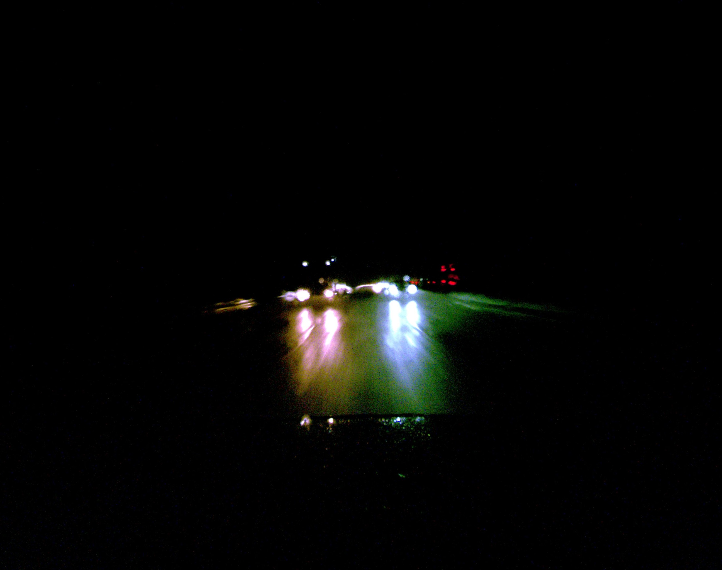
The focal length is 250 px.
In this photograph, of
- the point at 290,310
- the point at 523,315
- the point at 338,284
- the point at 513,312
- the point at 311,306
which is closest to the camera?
the point at 523,315

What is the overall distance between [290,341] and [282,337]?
0.84 meters

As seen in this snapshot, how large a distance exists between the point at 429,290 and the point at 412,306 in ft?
32.4

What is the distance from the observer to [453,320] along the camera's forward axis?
10639 mm

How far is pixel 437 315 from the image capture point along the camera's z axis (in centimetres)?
1228

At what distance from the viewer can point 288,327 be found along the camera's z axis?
33.7 ft

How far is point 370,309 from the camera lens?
1647cm

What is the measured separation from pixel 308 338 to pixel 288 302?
15.9 meters

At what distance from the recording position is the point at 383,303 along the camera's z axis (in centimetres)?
2121

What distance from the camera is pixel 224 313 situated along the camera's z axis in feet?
39.8

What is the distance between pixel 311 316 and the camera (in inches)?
552

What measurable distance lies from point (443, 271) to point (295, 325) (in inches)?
2174

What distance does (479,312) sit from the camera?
1331 centimetres

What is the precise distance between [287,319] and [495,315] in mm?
10443

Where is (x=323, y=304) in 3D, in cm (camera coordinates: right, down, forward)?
(-333, 146, 2170)

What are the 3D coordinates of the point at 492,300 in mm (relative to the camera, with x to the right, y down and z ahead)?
(6896, 661, 13401)

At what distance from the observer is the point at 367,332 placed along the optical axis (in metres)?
8.74

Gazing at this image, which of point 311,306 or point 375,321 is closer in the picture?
point 375,321

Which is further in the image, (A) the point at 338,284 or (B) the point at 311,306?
(A) the point at 338,284

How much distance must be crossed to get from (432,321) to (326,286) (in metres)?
11.7

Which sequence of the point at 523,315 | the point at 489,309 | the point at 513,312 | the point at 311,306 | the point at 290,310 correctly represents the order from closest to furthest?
the point at 523,315
the point at 513,312
the point at 489,309
the point at 290,310
the point at 311,306

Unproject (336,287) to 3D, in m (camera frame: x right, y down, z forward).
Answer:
(-2.37, 0.00, 23.58)

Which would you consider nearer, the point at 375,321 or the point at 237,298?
the point at 375,321
